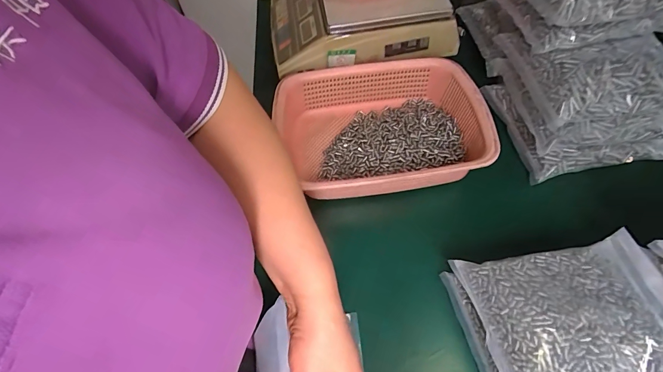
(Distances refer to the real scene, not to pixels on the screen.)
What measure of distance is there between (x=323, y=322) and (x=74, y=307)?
0.176 meters

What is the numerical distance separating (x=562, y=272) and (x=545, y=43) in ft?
0.948

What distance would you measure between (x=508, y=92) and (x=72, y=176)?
1.847ft

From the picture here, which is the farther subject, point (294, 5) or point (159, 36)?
point (294, 5)

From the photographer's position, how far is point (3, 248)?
11.9 centimetres

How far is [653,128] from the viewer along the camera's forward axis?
0.466 m

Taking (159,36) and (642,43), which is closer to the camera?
(159,36)

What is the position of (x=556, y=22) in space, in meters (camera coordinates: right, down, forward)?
(0.276, -0.200, 0.434)

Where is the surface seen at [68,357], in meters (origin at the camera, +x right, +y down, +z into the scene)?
(-0.093, 0.061, 0.126)

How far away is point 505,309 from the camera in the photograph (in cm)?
35.4

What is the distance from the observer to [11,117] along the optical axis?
13.5 cm

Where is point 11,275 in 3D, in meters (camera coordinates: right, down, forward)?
(-0.107, 0.030, 0.118)

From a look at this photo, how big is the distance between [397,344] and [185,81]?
0.408 metres

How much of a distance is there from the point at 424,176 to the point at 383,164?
68mm

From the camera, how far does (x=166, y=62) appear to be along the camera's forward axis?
239 millimetres

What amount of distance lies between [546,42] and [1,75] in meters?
0.534

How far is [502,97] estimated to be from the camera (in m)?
0.554

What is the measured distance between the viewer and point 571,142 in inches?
18.68

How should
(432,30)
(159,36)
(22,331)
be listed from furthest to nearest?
(432,30) → (159,36) → (22,331)

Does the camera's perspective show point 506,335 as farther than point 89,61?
Yes

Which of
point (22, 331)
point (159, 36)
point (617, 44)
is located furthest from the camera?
point (617, 44)

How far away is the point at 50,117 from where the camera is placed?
14.5cm

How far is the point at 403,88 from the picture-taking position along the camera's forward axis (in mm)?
594
